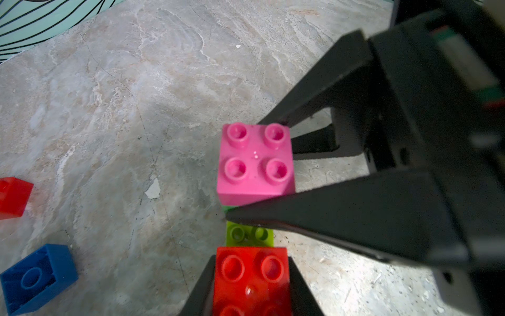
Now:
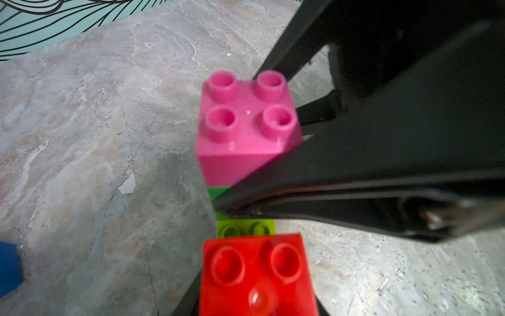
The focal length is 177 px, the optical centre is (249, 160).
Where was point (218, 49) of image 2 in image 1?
[227, 39]
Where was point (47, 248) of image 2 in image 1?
[93, 247]
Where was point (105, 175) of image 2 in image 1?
[132, 180]
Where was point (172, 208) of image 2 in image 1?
[195, 211]
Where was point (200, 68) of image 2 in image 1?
[210, 63]
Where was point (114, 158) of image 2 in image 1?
[137, 163]
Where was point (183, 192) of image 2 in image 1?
[203, 197]
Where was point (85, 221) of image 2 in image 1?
[121, 223]
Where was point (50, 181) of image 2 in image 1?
[83, 186]
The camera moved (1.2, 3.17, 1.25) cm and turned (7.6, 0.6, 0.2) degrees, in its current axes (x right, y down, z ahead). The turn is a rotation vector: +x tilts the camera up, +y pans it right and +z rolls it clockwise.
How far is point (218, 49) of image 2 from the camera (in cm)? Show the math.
Match in image 1: (227, 39)
Lens distortion: small, but non-square pixels can throw off triangulation
Depth by eye: about 30.4 cm
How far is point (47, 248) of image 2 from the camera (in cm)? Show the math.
Match in image 1: (93, 247)
Lens distortion: small, but non-square pixels can throw off triangulation
Depth by eye: about 13.5 cm
